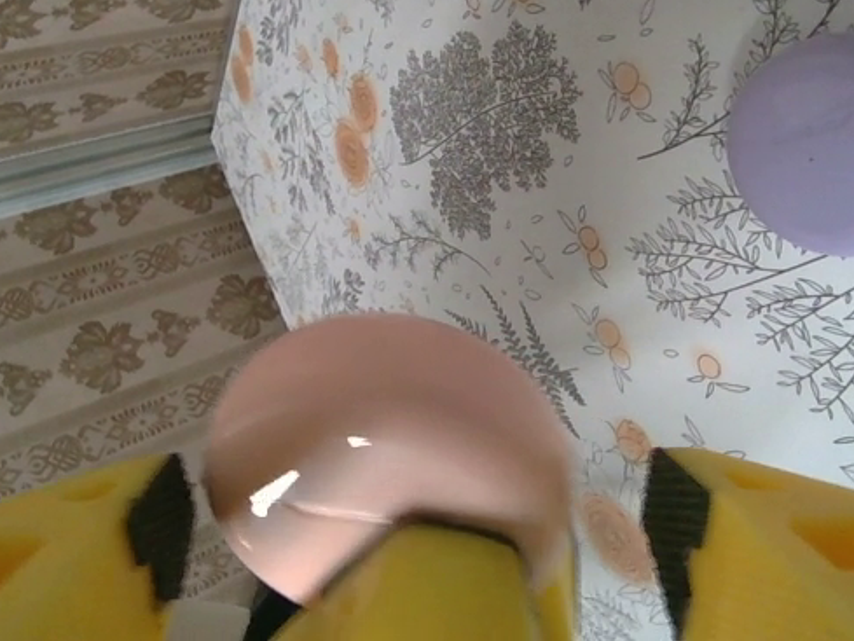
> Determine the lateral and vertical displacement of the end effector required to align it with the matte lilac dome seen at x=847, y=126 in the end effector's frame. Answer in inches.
right: 3.5 and up: 1.2
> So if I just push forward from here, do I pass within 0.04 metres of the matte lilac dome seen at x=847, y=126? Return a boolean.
false
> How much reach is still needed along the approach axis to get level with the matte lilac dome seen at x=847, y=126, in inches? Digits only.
2.5
